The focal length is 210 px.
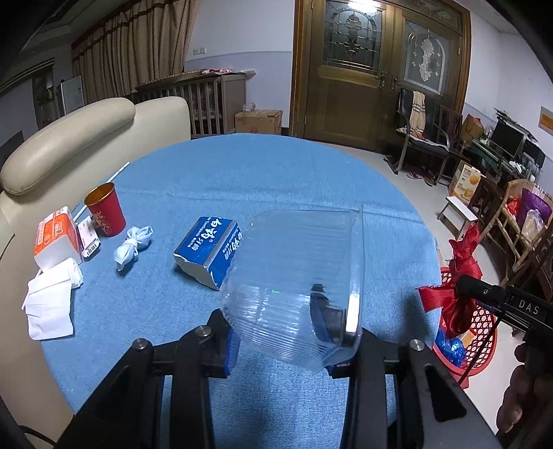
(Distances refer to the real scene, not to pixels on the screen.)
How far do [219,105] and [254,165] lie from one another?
1.727 m

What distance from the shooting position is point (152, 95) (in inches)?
65.72

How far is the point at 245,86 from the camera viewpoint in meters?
2.052

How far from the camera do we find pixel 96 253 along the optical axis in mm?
283

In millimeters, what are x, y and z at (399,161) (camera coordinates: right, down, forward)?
(1327, -819, 1902)

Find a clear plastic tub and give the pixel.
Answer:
[297,276]

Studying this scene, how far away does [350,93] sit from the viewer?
1970 mm

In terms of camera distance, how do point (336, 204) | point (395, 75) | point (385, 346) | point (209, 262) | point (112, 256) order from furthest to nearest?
point (395, 75) > point (336, 204) > point (112, 256) > point (209, 262) > point (385, 346)

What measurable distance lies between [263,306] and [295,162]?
0.511 metres

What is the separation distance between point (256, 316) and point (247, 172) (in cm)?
44.8

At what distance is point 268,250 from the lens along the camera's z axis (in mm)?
82

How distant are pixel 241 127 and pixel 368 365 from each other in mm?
2378

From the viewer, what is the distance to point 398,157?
2.135 metres

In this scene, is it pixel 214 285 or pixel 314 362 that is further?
pixel 214 285

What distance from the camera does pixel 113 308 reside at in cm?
21.6

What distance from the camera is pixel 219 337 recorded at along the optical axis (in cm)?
7.5

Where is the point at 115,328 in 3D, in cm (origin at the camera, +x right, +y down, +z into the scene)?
(-20.5, 11.8, 19.5)

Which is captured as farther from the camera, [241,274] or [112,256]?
[112,256]
